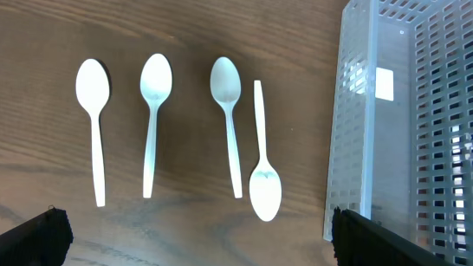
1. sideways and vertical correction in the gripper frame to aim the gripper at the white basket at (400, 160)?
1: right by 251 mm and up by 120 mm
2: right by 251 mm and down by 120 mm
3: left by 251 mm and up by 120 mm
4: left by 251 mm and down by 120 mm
2: right by 251 mm and down by 120 mm
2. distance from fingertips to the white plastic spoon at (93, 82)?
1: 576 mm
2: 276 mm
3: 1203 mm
2: 276 mm
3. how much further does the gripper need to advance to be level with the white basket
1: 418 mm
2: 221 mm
2: 221 mm
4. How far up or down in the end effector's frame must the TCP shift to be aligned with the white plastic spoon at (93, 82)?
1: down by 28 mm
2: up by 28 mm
1: down by 28 mm
